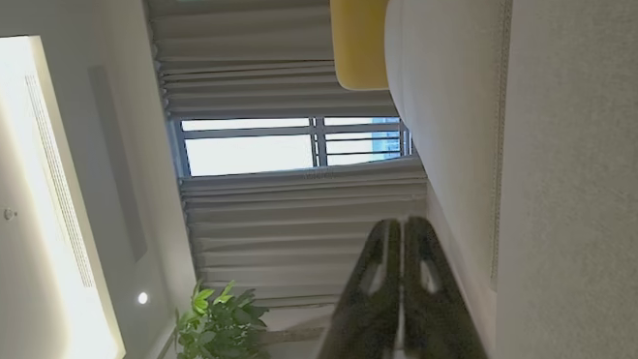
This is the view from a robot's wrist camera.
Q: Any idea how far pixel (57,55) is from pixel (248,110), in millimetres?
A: 1288
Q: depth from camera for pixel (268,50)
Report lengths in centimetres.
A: 374.7
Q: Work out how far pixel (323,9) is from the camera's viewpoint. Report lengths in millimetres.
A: 3600
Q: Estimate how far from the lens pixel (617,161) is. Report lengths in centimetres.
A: 19.0
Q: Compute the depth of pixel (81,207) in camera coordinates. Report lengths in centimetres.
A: 327.7
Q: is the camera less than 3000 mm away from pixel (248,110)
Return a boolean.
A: False
